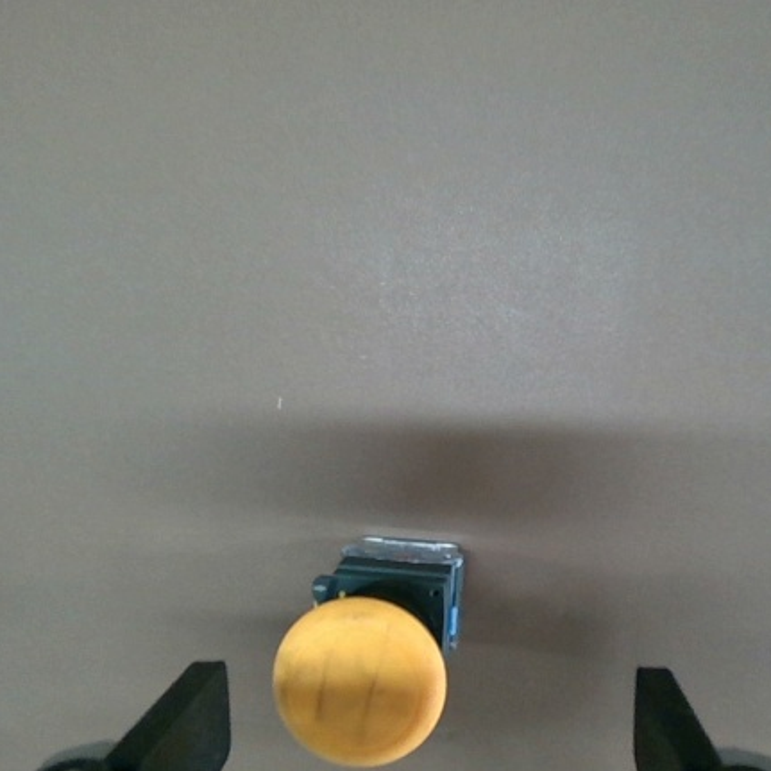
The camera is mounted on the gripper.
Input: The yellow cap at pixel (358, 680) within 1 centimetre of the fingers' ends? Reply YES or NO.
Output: NO
